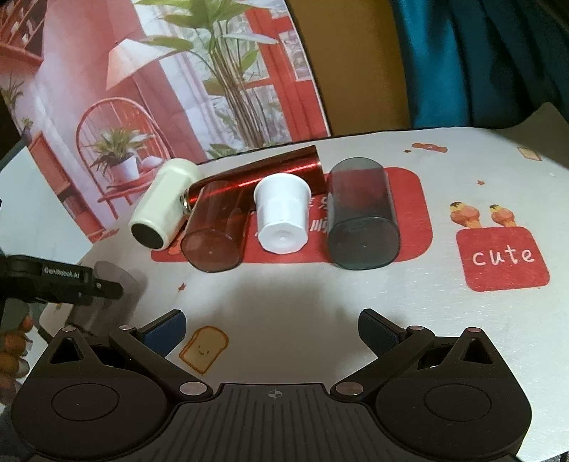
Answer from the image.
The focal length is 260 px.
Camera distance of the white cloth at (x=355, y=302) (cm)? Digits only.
20.8
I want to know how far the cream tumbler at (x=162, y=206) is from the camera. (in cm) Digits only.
34.3
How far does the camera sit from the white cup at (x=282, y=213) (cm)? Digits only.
25.1
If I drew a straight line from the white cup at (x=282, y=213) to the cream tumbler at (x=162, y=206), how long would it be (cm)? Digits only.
19.0
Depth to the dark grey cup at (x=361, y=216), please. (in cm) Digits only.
19.3
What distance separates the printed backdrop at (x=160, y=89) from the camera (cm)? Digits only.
63.3
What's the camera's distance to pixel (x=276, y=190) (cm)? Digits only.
26.7
